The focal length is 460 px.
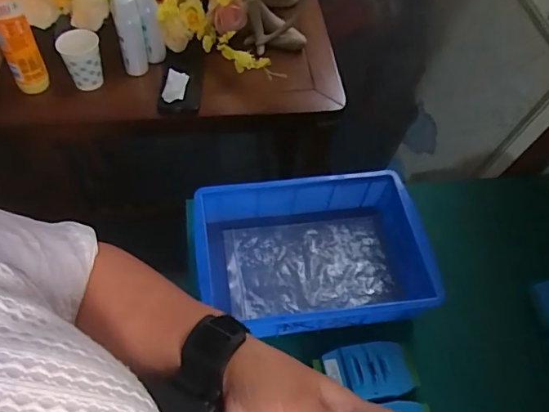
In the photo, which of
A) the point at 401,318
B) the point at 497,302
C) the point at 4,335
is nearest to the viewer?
the point at 4,335

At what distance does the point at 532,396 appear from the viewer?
626 millimetres

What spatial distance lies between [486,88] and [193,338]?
830 millimetres

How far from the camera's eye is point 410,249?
673 mm

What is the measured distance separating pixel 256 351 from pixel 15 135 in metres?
0.799

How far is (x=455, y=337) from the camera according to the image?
0.691m

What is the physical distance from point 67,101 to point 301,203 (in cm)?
52.2

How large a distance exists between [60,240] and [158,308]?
0.088 metres

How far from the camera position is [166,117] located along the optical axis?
0.837 meters

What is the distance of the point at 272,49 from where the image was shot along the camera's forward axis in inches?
37.64

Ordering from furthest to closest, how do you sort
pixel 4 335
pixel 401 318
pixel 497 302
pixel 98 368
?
pixel 497 302 > pixel 401 318 > pixel 98 368 > pixel 4 335

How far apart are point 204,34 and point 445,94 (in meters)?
0.532

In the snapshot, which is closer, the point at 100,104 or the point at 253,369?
the point at 253,369

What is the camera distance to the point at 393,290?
25.59 inches

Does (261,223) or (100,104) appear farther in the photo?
(100,104)

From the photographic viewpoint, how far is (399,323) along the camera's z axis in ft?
2.086

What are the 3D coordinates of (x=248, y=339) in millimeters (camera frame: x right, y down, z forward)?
(-18, 90, 310)

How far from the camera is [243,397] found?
11.25 inches

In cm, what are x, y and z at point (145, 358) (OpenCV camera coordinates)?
(-9.1, 10.8, 31.9)

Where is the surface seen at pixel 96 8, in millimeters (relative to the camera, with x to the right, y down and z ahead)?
(-335, -371, 852)

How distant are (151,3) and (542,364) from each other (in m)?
0.836

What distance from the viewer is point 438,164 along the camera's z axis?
107.3cm
